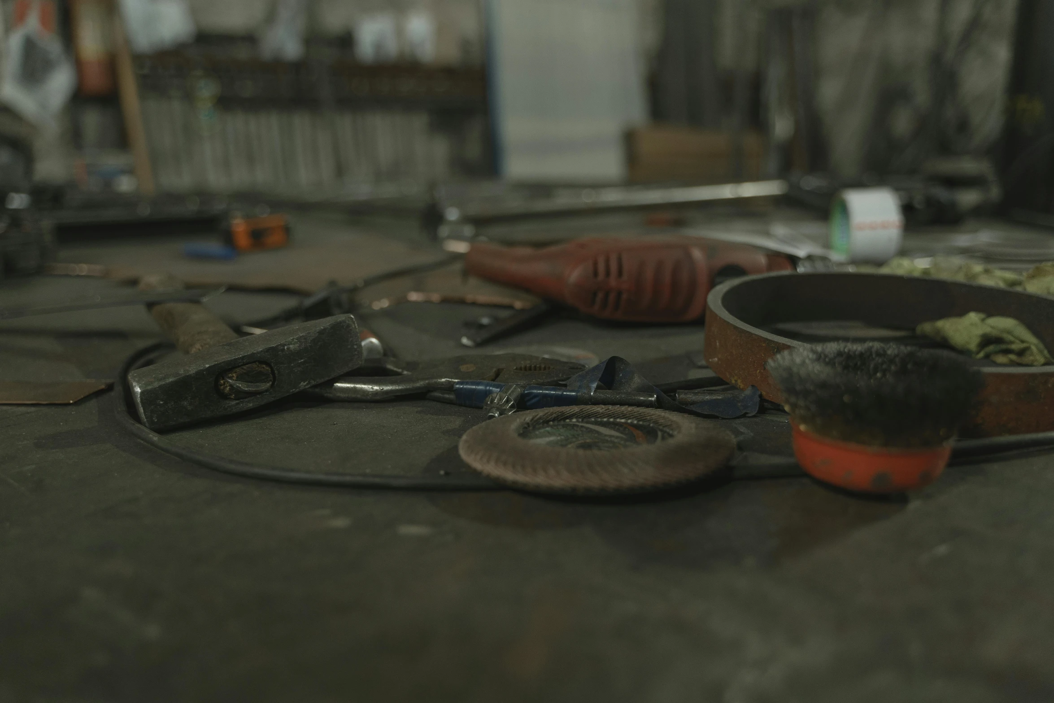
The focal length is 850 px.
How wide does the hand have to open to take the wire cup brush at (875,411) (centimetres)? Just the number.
7.6
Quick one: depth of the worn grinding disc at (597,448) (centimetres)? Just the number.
39.6
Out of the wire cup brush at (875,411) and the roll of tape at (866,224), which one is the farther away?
roll of tape
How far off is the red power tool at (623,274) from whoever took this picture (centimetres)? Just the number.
62.8
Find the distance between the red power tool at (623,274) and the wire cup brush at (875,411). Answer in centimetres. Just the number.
29.8
